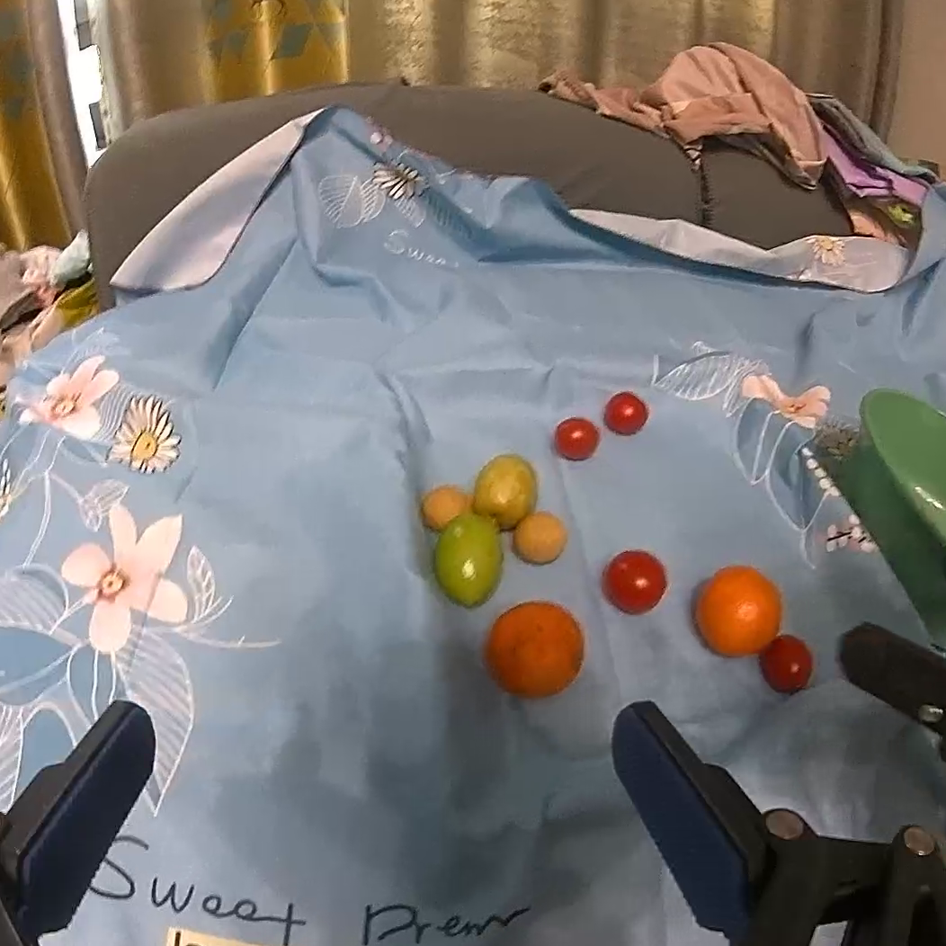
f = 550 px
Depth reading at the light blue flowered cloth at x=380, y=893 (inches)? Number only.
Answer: 6.9
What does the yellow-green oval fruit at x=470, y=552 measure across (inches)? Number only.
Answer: 1.3
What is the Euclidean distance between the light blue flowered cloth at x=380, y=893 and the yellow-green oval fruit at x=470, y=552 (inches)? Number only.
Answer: 6.0
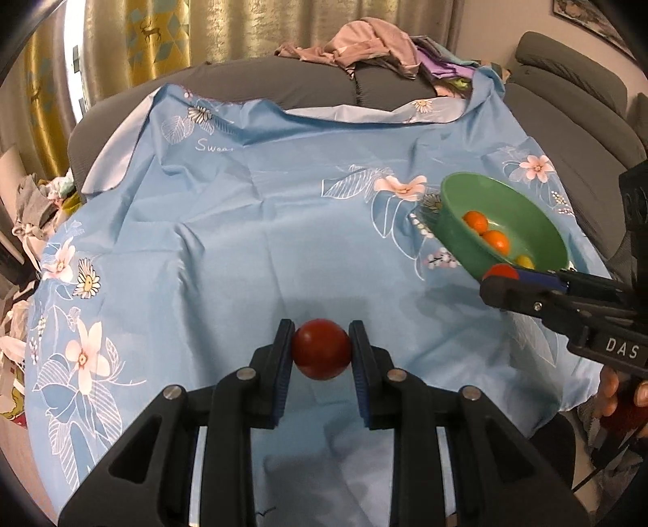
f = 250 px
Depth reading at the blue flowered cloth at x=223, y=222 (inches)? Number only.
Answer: 11.4
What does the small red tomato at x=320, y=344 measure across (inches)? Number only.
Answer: 1.1
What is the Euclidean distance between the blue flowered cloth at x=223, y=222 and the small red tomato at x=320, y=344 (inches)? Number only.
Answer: 9.5
